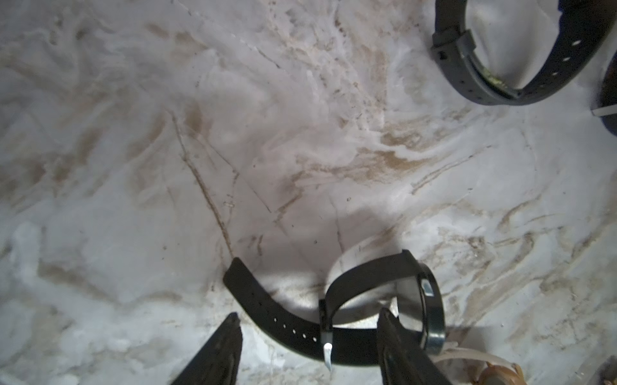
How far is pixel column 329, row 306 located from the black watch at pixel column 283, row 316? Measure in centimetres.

2.6 cm

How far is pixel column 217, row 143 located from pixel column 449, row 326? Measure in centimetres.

17.0 cm

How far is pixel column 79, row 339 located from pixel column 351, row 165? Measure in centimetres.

16.8 cm

